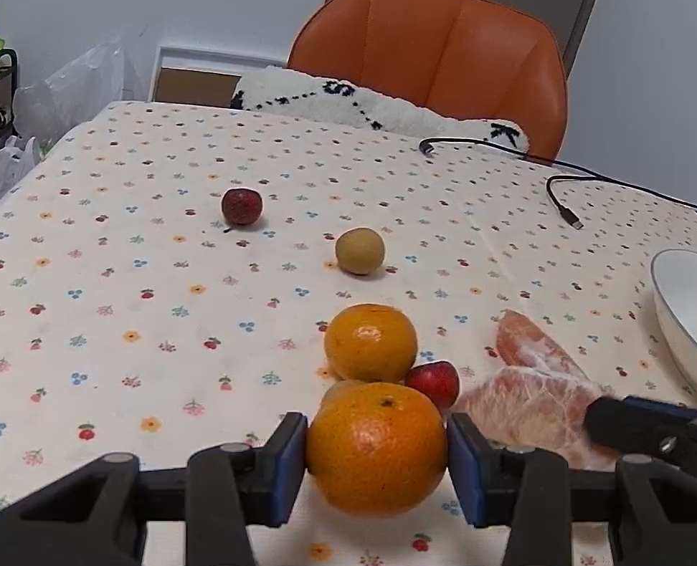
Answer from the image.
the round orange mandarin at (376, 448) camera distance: 13.3 cm.
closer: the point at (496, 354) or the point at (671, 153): The point at (496, 354).
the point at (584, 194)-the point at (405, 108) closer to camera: The point at (584, 194).
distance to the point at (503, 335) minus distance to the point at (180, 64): -121.9 cm.
